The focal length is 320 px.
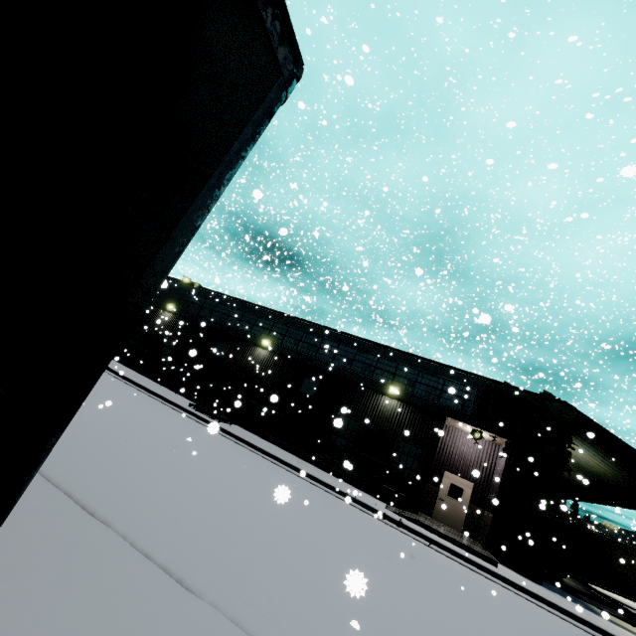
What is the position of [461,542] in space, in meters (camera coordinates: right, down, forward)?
(5.93, 9.26, 13.14)

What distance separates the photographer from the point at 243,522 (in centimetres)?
601

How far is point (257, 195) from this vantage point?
339 centimetres

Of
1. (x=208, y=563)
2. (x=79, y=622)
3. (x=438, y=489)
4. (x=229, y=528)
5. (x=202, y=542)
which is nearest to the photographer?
(x=79, y=622)

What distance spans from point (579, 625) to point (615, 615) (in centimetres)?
1586

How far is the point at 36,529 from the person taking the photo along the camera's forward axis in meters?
2.87

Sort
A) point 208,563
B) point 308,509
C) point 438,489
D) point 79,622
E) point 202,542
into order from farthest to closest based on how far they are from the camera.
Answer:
point 438,489
point 308,509
point 202,542
point 208,563
point 79,622

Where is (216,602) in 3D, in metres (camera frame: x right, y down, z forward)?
(-0.94, 2.63, 2.94)

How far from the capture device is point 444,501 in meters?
17.1

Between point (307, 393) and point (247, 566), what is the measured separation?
49.5ft

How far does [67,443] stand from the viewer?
5.81 meters

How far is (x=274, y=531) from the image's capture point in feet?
20.6

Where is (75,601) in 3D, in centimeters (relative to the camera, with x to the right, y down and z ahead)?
(-177, 207, 232)

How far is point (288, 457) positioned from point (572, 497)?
24.4 m

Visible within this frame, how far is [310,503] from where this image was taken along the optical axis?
9953 millimetres

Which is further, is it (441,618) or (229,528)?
(441,618)

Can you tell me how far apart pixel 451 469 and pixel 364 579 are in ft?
62.3

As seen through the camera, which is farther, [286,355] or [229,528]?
[286,355]

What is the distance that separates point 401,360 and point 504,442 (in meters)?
6.51

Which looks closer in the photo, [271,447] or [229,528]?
[229,528]

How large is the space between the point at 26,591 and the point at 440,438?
19.2m

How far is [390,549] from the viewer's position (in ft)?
29.4

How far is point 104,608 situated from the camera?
2.37 meters
